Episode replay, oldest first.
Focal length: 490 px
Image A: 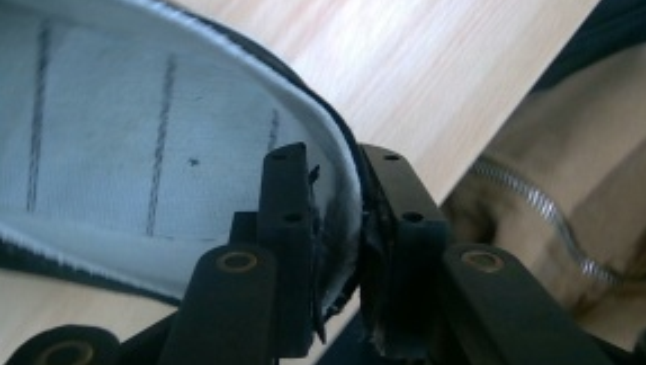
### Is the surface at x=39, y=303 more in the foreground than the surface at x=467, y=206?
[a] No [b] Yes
[b]

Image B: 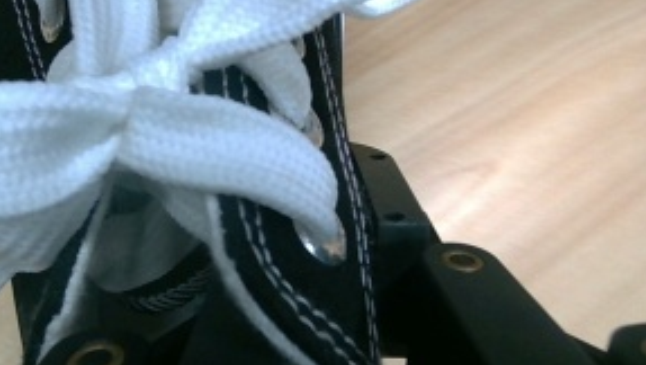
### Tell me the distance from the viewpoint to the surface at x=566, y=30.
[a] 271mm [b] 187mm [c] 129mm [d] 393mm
[b]

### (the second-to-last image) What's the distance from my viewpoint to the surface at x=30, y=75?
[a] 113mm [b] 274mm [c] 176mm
[a]

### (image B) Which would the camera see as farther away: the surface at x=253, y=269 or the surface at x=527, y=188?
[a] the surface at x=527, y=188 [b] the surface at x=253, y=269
[a]

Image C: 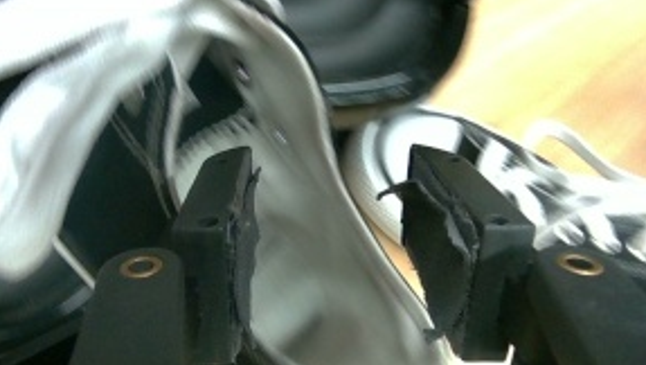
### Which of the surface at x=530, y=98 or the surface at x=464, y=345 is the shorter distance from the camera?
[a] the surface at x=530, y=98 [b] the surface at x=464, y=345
[b]

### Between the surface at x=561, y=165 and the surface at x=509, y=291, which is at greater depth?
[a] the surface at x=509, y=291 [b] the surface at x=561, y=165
[b]

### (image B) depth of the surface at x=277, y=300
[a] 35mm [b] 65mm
[b]

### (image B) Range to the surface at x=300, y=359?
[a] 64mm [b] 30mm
[a]

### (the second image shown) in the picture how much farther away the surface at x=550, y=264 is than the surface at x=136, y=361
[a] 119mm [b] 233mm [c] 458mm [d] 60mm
[a]

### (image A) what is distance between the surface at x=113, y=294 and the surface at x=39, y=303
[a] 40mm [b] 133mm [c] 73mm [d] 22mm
[d]

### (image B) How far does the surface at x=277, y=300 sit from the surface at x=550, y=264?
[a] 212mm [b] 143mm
[b]

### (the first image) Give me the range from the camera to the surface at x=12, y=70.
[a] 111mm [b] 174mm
[a]

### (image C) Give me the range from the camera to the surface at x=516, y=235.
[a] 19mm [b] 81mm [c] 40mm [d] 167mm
[b]

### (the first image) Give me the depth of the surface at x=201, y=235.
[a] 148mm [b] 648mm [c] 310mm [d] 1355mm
[a]

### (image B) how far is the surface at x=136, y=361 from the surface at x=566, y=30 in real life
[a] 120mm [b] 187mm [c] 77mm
[b]

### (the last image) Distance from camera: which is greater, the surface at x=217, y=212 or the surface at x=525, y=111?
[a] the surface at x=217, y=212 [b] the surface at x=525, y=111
[b]

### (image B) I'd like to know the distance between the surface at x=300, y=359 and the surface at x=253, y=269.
13mm.

